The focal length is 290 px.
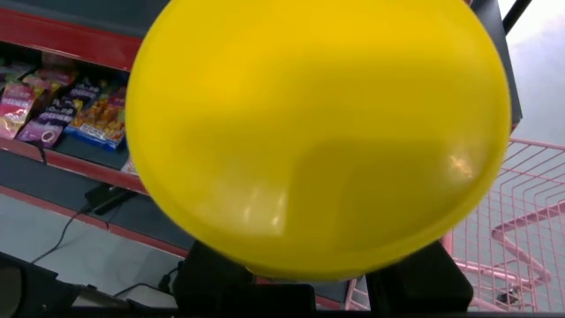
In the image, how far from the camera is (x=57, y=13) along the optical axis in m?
0.347

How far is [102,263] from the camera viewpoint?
42.62 inches

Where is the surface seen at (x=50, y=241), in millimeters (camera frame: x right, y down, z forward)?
(-897, 320, 1123)

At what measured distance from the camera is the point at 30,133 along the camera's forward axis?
76.2 cm

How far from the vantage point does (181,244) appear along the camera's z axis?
1.033 meters

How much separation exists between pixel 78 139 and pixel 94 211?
0.422 meters

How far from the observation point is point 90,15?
1.135ft

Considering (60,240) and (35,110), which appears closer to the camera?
(35,110)

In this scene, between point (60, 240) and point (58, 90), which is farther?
point (60, 240)

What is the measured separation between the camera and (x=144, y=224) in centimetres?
106.6

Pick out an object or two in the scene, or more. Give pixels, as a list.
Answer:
- pink wire cart (530, 221)

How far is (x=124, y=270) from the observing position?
106.9 cm

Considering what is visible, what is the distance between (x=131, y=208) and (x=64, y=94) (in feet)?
1.508

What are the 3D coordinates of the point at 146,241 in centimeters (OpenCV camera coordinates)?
(-49.4, 30.4, 106.7)

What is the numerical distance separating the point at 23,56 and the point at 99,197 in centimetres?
52.2

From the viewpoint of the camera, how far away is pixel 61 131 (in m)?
0.761

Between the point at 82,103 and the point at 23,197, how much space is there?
66.1 cm
